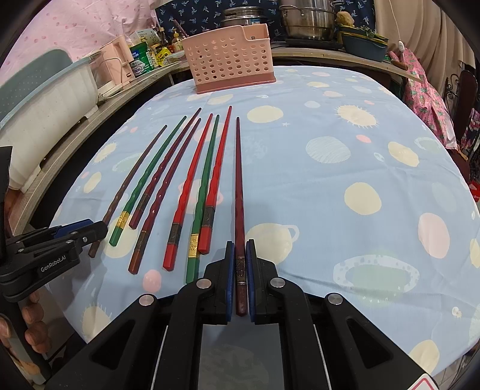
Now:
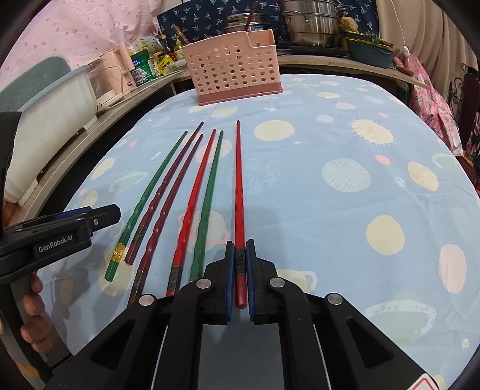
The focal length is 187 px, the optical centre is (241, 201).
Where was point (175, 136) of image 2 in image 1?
[174, 122]
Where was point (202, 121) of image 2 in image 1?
[200, 108]
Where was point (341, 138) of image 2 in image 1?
[326, 120]
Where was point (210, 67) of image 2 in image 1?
[208, 59]
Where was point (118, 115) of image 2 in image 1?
[118, 104]
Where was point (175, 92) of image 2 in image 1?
[172, 82]
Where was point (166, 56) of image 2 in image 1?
[164, 48]
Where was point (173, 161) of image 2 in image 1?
[173, 141]
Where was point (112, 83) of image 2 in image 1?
[111, 74]
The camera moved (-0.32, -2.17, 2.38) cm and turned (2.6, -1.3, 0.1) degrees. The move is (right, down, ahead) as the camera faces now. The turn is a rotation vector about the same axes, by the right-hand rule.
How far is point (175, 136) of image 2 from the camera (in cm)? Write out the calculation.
In image 1: (174, 122)
Lens distortion: too large to triangulate
Depth by eye ~ 27.6 cm
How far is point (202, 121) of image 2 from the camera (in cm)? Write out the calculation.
In image 1: (200, 108)
Lens distortion: too large to triangulate
Depth by eye ~ 28.5 cm
